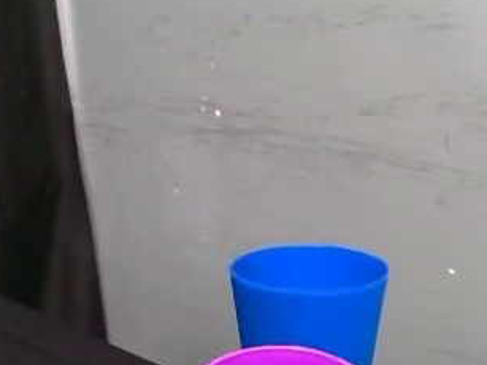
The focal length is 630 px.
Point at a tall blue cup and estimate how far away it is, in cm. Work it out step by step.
Location: (316, 297)
Edges: (231, 286), (379, 314)
Apparent span = √((379 − 231)² + (314 − 286)²) = 151 px
True span ≈ 5.6 cm
Distance from the camera = focal length × true span ÷ apparent span = 630 × 5.6 ÷ 151 = 23.4 cm
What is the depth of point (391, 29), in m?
0.614
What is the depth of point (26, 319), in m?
0.635
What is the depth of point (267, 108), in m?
0.743
